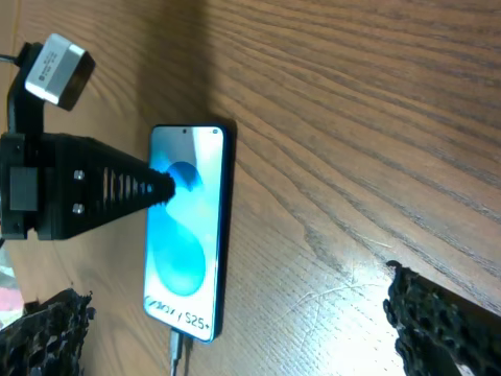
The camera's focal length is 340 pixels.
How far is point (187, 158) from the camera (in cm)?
25.3
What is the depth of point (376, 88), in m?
0.166
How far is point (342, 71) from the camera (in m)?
0.178
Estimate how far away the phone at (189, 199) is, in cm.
26.1
